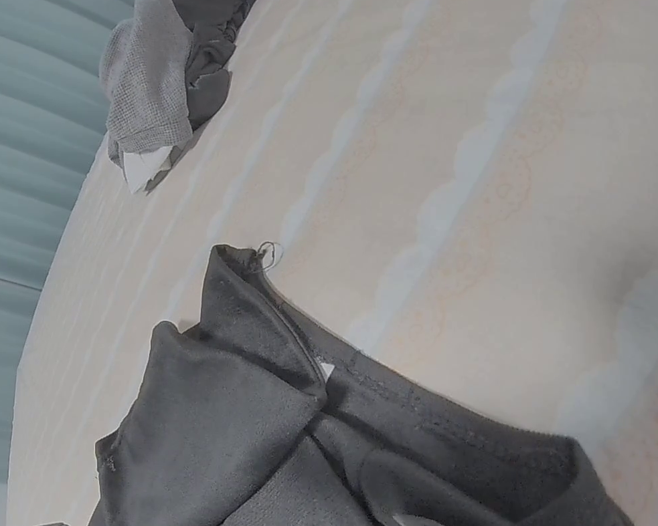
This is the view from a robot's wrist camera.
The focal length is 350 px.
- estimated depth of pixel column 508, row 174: 12.4 centimeters
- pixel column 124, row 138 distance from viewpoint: 30.6 centimeters
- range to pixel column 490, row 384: 10.0 centimeters
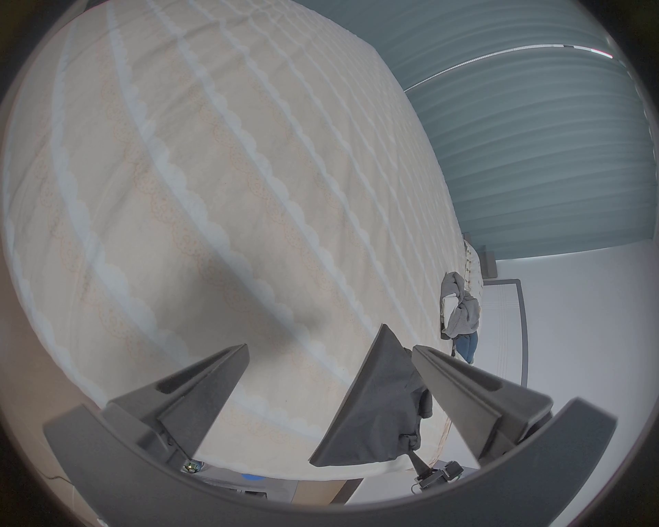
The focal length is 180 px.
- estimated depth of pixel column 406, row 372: 27.8 centimeters
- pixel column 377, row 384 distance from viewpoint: 22.0 centimeters
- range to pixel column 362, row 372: 21.6 centimeters
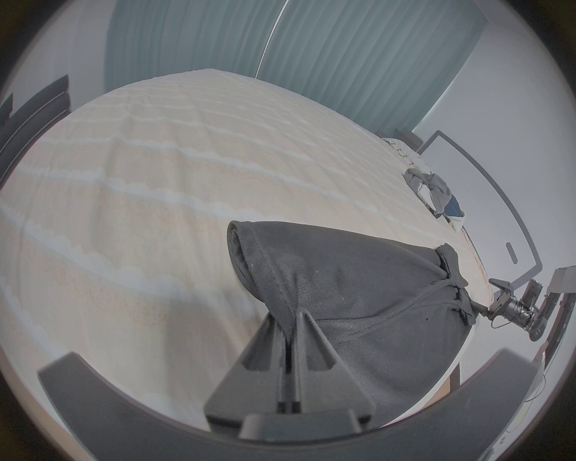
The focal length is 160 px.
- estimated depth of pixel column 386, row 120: 126.9 centimeters
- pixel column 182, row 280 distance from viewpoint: 9.1 centimeters
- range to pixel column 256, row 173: 18.0 centimeters
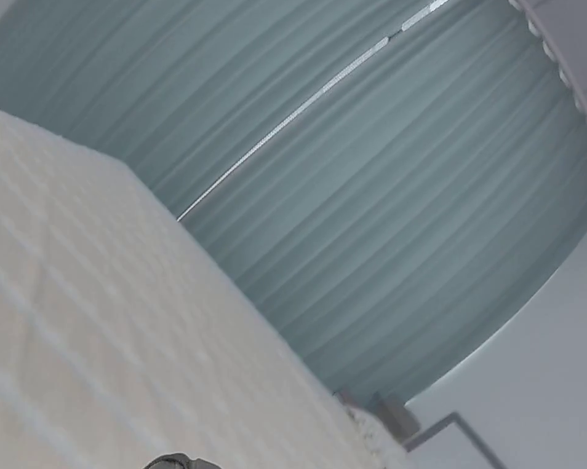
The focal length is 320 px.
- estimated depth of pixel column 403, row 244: 172.0 centimeters
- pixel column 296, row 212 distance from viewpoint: 160.6 centimeters
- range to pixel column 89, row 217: 47.6 centimeters
